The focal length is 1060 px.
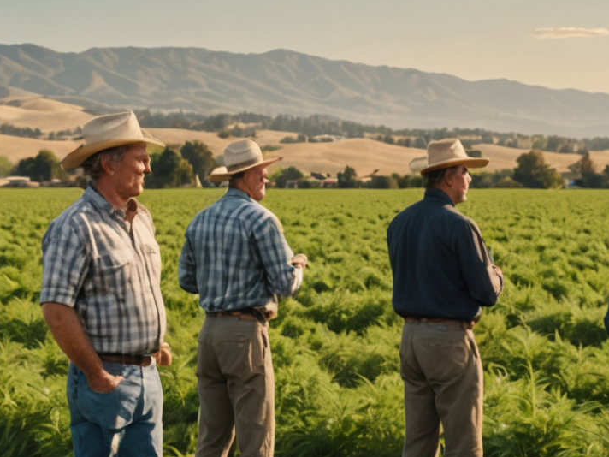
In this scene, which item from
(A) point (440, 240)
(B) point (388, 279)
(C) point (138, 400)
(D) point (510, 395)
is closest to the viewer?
(C) point (138, 400)

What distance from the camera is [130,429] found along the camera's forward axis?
18.8 feet

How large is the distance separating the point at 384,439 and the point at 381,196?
2696 inches

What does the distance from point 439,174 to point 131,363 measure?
253 cm

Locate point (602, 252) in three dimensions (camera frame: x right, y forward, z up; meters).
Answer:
(7.52, 26.09, -0.59)

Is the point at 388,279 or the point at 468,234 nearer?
the point at 468,234

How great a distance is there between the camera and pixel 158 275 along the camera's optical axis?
19.3ft

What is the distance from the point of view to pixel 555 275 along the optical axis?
20955mm

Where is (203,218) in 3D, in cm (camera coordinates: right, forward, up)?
(-64, 695, 6)

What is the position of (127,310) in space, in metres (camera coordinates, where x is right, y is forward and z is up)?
(-0.92, 5.65, -0.43)

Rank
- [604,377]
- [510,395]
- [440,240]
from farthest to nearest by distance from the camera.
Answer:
1. [604,377]
2. [510,395]
3. [440,240]

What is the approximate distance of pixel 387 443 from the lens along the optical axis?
8430mm

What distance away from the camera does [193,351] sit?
13.1 metres

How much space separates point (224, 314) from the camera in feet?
22.3

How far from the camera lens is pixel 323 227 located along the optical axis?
37270mm

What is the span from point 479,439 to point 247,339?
1667 millimetres

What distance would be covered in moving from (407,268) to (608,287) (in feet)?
43.9

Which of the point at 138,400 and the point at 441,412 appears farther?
the point at 441,412

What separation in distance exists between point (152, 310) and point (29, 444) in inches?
157

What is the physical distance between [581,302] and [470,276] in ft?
40.5

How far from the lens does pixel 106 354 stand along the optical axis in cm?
565

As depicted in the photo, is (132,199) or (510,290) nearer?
(132,199)

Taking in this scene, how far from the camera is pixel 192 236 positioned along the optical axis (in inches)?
275
